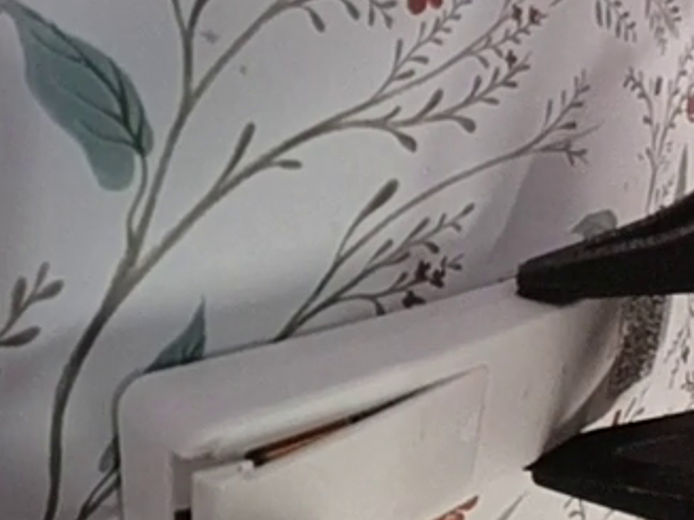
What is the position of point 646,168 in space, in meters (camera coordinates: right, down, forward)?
(0.090, -0.026, 0.204)

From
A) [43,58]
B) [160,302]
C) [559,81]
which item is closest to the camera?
[43,58]

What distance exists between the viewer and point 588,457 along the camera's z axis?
146 millimetres

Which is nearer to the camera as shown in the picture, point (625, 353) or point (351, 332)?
point (351, 332)

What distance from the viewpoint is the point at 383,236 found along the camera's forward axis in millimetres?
131

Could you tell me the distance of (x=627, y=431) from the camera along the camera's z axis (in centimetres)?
15.3

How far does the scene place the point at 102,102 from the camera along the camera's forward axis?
3.49 inches

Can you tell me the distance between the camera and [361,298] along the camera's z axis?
13.0 cm

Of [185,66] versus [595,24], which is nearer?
[185,66]

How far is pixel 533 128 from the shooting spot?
15.7 cm

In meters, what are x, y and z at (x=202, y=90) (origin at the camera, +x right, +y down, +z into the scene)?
(-0.020, -0.024, 0.099)

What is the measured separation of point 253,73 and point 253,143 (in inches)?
0.41

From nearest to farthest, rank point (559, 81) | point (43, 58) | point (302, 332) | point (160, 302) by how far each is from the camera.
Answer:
point (43, 58)
point (160, 302)
point (302, 332)
point (559, 81)

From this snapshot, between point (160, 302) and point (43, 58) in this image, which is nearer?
point (43, 58)

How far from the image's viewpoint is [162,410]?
9.3 centimetres

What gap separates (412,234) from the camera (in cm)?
13.6

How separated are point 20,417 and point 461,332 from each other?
0.237ft

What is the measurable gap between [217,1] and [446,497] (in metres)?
0.092

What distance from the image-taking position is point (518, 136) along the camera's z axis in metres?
0.154

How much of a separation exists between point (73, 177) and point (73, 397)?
0.103 feet

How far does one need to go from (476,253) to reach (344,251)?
0.039m

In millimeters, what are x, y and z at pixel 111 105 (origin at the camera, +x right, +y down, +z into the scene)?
(-31, -20, 90)

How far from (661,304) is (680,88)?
0.257 feet
